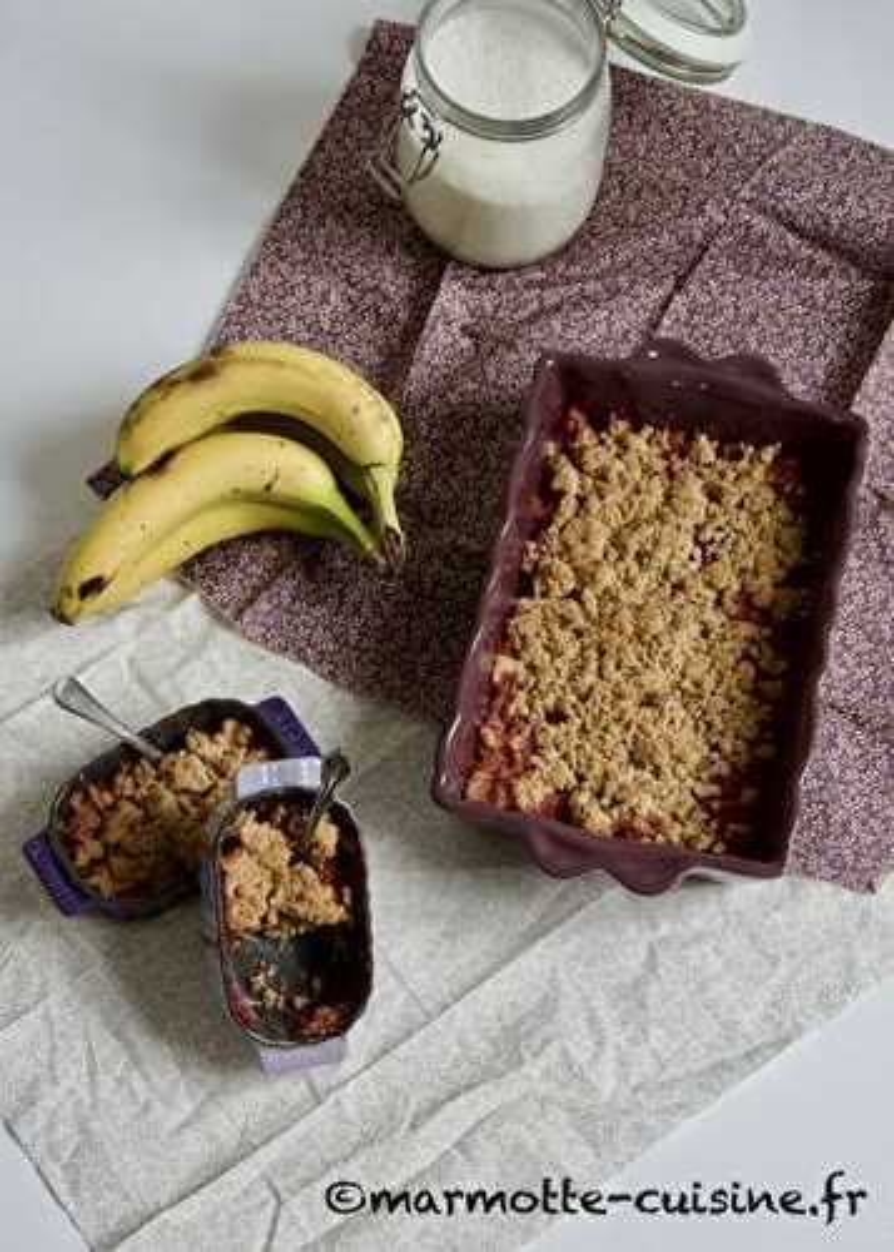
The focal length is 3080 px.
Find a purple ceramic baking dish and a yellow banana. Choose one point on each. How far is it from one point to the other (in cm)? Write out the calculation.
Purple ceramic baking dish: at (724, 421), depth ~ 161.0 cm
Yellow banana: at (201, 514), depth ~ 160.1 cm
Gap across the image ~ 27.7 cm
Depth gap = 161.0 - 160.1 = 0.9 cm
Total distance = sqrt(gap across the image**2 + depth gap**2) = sqrt(27.7**2 + 0.9**2) = 27.7 cm
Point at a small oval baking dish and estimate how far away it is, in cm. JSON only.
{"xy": [291, 960], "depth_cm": 149.6}
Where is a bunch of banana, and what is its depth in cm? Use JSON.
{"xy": [239, 469], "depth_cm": 157.5}
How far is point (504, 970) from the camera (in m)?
1.543
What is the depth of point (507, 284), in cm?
168.6
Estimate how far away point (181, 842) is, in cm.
152.7
